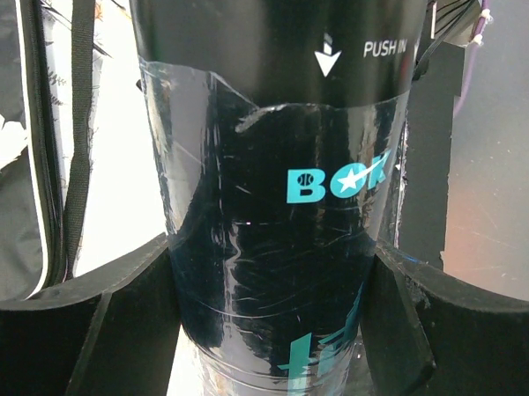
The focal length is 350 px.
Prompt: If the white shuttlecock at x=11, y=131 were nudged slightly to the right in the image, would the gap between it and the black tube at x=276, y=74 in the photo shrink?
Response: yes

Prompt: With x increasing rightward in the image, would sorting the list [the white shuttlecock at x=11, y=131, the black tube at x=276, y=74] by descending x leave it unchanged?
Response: no

